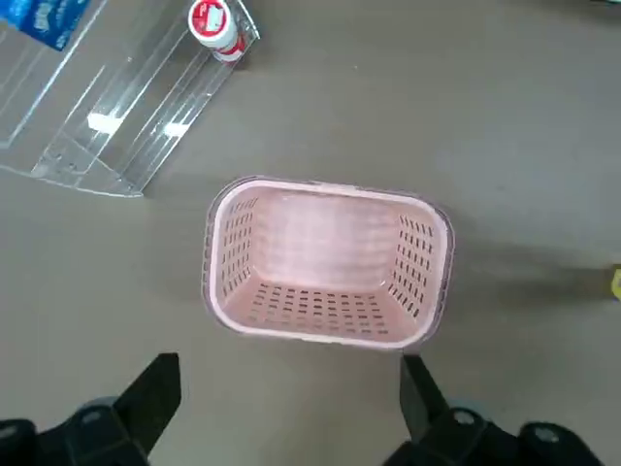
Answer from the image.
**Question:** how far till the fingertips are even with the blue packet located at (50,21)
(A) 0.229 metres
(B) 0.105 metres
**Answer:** (A) 0.229 metres

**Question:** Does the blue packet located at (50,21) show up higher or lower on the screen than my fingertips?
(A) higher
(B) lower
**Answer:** (A) higher

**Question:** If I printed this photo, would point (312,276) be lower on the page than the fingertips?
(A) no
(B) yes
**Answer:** (A) no

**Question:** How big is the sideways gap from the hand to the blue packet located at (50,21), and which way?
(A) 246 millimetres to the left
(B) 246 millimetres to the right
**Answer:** (A) 246 millimetres to the left

